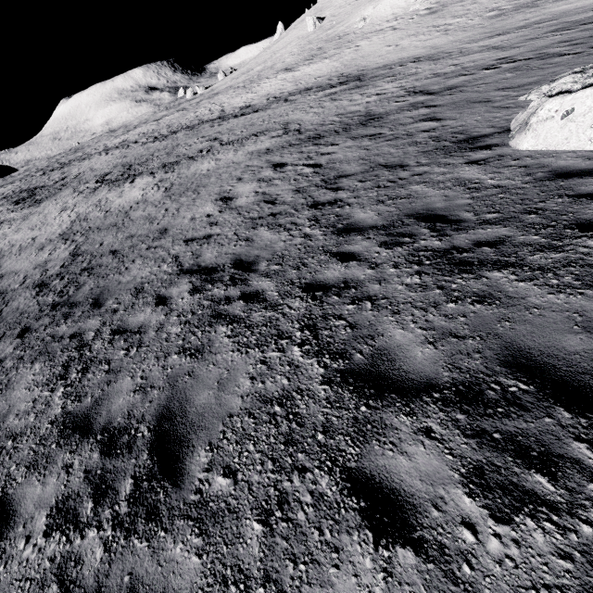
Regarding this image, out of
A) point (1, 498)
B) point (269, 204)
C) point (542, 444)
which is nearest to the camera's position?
point (542, 444)

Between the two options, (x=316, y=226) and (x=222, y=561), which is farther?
(x=316, y=226)

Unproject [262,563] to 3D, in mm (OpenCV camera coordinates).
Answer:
(-256, 2027, 2248)

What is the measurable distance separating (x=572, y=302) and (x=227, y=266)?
6.03m

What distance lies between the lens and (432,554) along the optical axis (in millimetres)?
2004

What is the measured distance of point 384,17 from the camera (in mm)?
40750

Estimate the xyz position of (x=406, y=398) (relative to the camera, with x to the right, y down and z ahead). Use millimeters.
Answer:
(1095, 1021, 2957)

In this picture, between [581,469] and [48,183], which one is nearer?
[581,469]

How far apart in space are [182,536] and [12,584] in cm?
168

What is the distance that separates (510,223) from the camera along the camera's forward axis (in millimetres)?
4898

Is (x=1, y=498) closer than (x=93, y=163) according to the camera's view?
Yes

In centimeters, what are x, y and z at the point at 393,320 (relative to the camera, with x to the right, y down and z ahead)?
(127, 31, 390)

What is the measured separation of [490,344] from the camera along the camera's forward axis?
10.4ft

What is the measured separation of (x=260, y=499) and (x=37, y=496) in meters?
2.79

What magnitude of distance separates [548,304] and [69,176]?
45932 millimetres

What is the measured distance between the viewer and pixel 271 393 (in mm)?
3543

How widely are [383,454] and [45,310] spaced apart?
31.9 ft

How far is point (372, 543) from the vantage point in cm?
214

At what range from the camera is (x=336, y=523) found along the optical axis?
231 centimetres

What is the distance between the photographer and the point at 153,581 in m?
2.38

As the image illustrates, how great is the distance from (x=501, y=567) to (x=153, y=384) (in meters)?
4.21

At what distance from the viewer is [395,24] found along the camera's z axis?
38.0m

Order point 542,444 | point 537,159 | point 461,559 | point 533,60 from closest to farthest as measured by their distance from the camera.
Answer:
point 461,559, point 542,444, point 537,159, point 533,60
